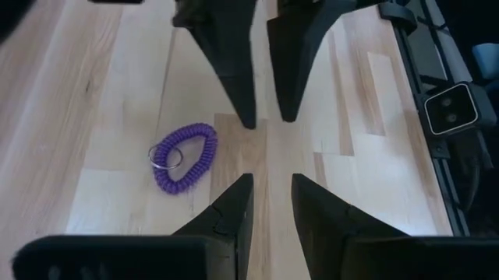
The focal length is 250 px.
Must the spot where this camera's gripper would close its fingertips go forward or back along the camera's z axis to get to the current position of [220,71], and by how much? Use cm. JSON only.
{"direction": "forward", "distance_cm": 4.0}

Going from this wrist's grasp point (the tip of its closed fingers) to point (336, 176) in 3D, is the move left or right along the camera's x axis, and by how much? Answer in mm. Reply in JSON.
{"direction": "right", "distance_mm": 66}

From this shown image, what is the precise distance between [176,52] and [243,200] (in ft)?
0.61

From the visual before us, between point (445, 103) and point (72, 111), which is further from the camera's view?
point (445, 103)

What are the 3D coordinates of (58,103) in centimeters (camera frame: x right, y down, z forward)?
(-13.8, -2.8, 18.0)

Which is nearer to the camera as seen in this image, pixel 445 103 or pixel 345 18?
pixel 445 103

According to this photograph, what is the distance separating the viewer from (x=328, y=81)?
0.866 ft

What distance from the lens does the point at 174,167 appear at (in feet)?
0.60

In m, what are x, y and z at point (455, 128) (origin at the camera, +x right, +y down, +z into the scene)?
(0.201, -0.014, 0.246)

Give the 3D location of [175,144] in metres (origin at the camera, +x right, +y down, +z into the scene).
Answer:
(-0.057, 0.001, 0.188)

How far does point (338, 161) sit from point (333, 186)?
0.03 metres

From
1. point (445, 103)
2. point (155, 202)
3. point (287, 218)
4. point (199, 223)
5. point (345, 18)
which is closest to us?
point (199, 223)

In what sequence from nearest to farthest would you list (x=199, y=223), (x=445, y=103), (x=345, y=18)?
(x=199, y=223), (x=445, y=103), (x=345, y=18)

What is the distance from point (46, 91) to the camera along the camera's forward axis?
18.0cm

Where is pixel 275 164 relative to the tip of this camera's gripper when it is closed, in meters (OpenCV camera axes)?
(0.010, -0.001, 0.102)

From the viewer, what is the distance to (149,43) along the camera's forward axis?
0.22 metres

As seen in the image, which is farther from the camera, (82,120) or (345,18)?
(345,18)

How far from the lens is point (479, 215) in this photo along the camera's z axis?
9.66 inches

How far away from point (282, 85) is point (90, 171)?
5.60 inches

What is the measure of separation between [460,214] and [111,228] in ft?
1.02

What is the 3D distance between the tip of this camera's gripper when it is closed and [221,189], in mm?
89

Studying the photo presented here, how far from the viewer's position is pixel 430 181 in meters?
0.25

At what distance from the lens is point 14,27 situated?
19.1 centimetres

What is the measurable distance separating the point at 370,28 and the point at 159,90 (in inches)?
10.83

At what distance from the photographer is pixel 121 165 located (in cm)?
17.7

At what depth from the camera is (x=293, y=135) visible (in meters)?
0.23

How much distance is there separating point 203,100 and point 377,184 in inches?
6.92
